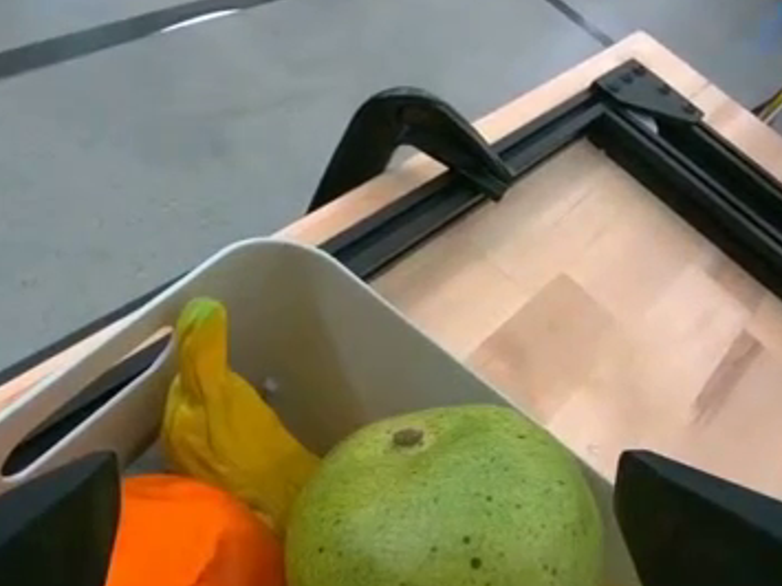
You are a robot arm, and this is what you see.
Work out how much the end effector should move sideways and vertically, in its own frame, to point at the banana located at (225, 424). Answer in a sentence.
It's 3 centimeters to the left and 3 centimeters down.
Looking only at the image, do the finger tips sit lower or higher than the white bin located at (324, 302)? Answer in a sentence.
The finger tips are lower in the image.
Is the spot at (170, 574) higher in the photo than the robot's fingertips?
No.
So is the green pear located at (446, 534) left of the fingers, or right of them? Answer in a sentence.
Pretty sure it's right.
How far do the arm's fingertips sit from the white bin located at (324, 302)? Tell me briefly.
Roughly 11 centimeters.
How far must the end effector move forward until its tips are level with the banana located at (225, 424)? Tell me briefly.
Still 8 centimeters.
